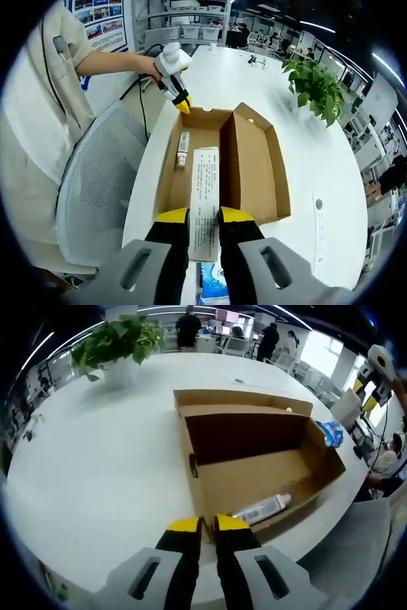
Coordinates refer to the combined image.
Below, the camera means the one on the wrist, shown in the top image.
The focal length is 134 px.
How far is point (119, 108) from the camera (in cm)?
30.8
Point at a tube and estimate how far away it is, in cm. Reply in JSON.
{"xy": [183, 149], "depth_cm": 36.0}
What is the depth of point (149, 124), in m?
1.512
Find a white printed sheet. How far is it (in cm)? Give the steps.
Pixel: (204, 196)
Edges: (189, 204), (219, 204)
Apparent size = 219 - 189 = 30 px
Real size ≈ 2.7 cm
Distance from the camera = focal length · real size / apparent size = 134 · 2.7 / 30 = 12.1 cm
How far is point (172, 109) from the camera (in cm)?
49.3
